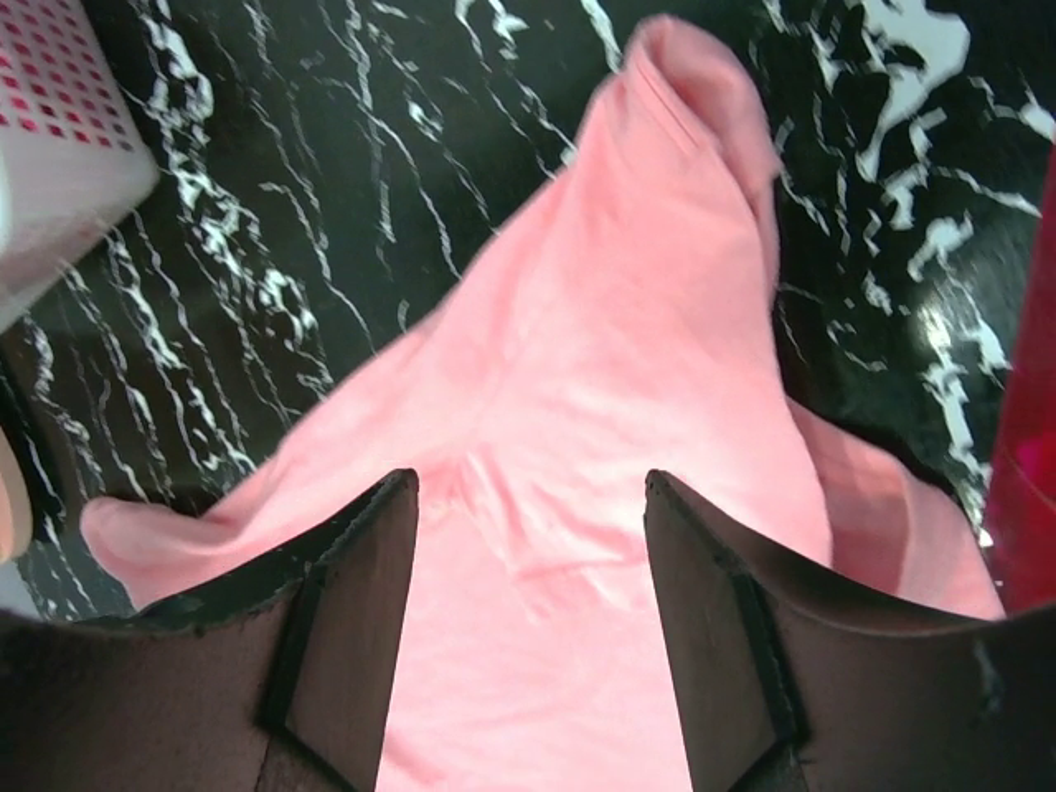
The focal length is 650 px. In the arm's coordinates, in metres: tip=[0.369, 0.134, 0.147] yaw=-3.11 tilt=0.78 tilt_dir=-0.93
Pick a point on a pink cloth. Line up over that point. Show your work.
Pink cloth: at (599, 353)
Where the gripper would land: (691, 378)
Error right in the picture ≈ -0.039 m
Error up in the picture ≈ 0.006 m
Picture right, in the arm's axes = (cos(yaw), sin(yaw)) = (cos(-3.11), sin(-3.11)) = (-1.000, -0.032)
Picture up, in the arm's axes = (-sin(yaw), cos(yaw)) = (0.032, -1.000)
Move = error right × picture right + error up × picture up = -0.039 × (-1.000, -0.032) + 0.006 × (0.032, -1.000) = (0.039, -0.005) m
New position = tip + move = (0.369, 0.134) + (0.039, -0.005) = (0.408, 0.129) m
Distance to move = √(0.039² + (-0.005)²) = 0.039 m
Lined up before moving (within 0.02 m)? 0.039 ≥ 0.02, so no
